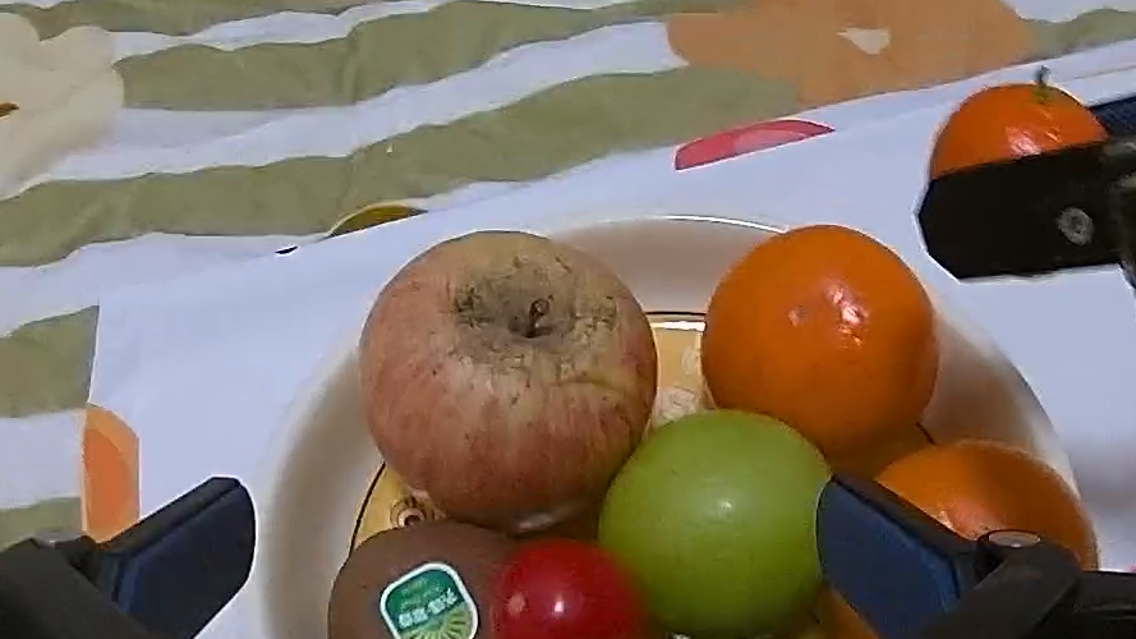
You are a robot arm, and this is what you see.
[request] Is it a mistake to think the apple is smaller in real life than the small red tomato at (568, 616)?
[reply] yes
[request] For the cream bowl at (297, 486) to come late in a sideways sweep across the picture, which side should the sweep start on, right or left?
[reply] right
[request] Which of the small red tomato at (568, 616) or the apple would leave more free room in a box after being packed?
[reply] the small red tomato
